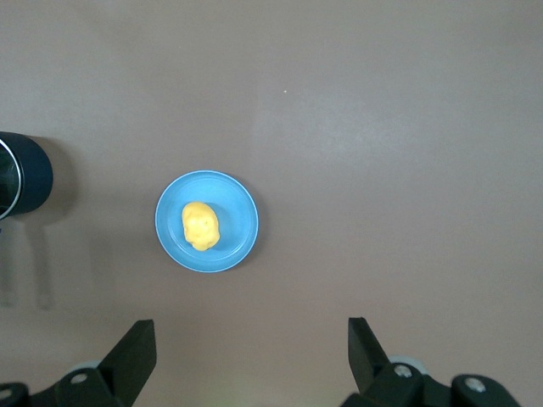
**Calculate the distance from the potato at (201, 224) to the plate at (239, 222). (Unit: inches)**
Looks like 3.0 in.

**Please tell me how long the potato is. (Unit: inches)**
3.5 in, roughly.

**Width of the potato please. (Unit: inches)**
Around 2.5 in across.

